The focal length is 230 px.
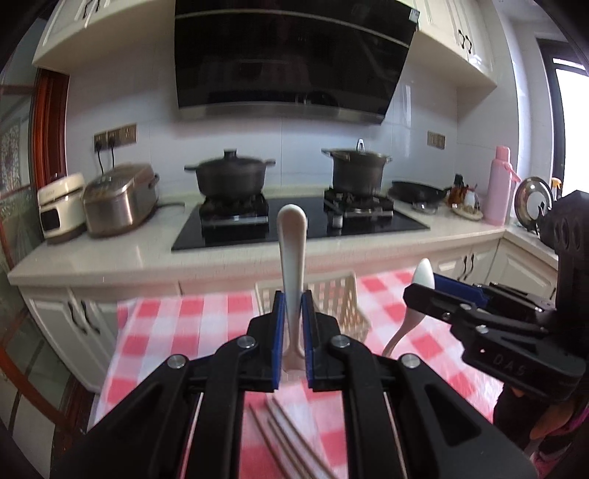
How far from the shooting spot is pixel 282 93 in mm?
748

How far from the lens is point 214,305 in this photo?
477 millimetres

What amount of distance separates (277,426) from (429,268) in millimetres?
276

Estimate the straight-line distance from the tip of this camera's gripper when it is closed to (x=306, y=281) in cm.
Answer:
19.4

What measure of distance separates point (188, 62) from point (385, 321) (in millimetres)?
983

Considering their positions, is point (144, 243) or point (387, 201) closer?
point (144, 243)

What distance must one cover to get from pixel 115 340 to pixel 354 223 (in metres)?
0.863

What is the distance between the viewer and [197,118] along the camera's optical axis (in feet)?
2.485

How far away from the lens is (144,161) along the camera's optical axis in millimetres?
825

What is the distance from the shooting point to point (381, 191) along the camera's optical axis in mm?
1158

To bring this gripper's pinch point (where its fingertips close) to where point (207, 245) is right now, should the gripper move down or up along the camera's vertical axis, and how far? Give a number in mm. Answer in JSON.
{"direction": "up", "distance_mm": 28}

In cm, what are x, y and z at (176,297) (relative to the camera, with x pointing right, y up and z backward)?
(-28.5, -13.3, -49.0)

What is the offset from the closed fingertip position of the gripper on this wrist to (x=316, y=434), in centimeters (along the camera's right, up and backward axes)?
(3.1, -22.3, -9.3)

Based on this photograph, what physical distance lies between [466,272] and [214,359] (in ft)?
3.483

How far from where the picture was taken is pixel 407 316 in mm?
155

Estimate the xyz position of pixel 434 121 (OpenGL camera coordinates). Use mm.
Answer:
(875, 751, -1069)

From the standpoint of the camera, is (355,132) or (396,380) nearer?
(396,380)

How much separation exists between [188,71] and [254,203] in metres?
0.563

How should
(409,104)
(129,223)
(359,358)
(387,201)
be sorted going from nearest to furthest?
(359,358), (129,223), (387,201), (409,104)

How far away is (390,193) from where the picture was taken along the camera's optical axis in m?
1.130

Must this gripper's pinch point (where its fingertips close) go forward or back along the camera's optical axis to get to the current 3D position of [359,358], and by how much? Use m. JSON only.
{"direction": "back", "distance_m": 0.060}

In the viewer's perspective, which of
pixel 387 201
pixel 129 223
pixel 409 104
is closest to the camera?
pixel 129 223

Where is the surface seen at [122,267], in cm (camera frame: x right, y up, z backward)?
(-40.6, -5.9, -42.4)

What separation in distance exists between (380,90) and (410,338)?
3.107 ft

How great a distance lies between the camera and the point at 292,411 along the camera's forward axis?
0.259 metres

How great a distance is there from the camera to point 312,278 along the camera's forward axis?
12.91 inches

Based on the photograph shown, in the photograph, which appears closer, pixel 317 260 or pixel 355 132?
pixel 317 260
